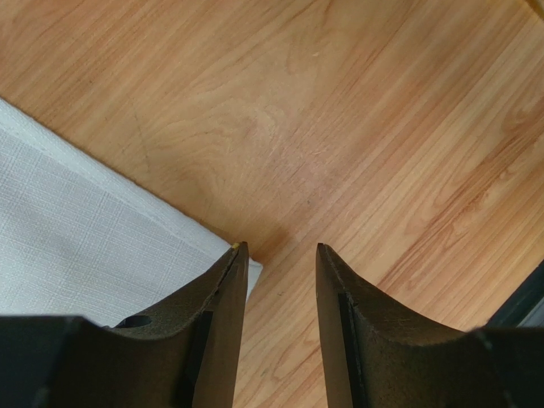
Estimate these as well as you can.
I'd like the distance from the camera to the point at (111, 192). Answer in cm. Roughly 16.0 centimetres from the viewpoint.
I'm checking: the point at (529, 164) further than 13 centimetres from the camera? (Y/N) Y
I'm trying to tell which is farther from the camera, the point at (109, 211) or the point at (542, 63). The point at (542, 63) is further.
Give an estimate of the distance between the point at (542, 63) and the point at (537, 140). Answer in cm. My estimate is 4.0 centimetres.
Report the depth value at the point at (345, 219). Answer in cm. About 18.1 centimetres from the camera.
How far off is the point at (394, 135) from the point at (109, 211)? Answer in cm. About 13.7 centimetres.
